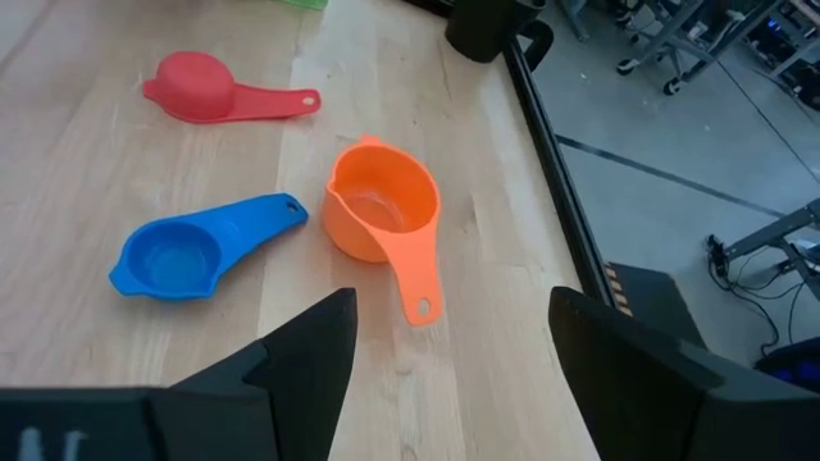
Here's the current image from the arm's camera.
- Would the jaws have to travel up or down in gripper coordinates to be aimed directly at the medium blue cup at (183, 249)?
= down
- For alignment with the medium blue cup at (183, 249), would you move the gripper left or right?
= left
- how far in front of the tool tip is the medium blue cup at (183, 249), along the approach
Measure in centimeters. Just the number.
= 14.5
